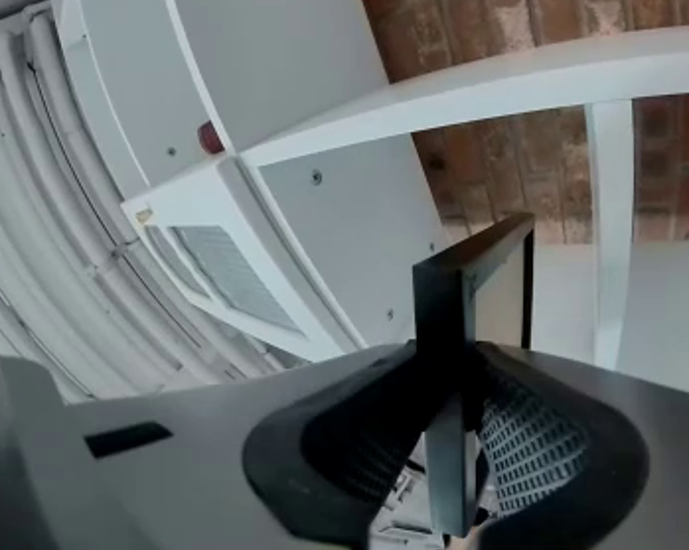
| Distance (the spot at (x=186, y=160), the spot at (x=281, y=184)) (inches) | 14 |
| range to the spot at (x=186, y=160) (inches) | 19 |
| closest between the spot at (x=281, y=184) and the spot at (x=275, y=367) | spot at (x=281, y=184) |
| spatial distance the spot at (x=226, y=101) to the spot at (x=297, y=4) (inches) | 5 |
| camera range to the spot at (x=226, y=101) (inches) | 9 |
| lens-to-spot at (x=297, y=4) distance (inches) | 9 |
| measured depth of the spot at (x=553, y=158) (inches) | 13 |
| camera depth of the spot at (x=229, y=284) (inches) | 19 |
